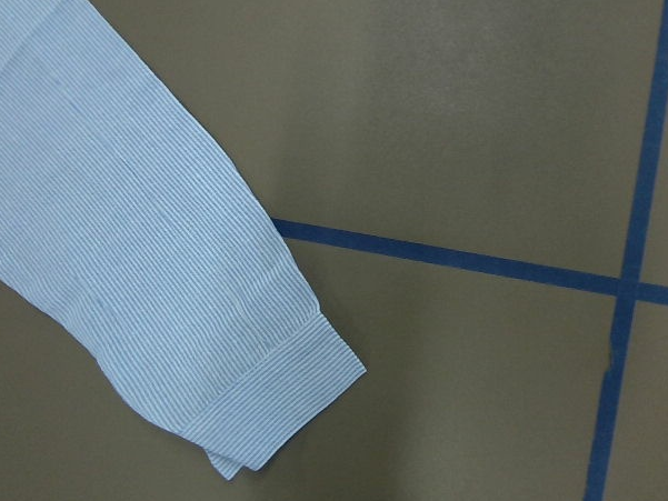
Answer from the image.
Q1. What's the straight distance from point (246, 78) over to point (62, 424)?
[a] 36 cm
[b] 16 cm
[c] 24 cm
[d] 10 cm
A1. [c] 24 cm

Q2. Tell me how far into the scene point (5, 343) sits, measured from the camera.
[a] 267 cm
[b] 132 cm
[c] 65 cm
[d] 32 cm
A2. [d] 32 cm

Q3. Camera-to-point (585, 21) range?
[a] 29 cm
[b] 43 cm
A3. [a] 29 cm

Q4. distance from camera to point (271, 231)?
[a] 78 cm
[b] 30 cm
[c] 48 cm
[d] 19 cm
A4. [b] 30 cm

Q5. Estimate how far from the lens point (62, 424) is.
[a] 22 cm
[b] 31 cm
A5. [b] 31 cm

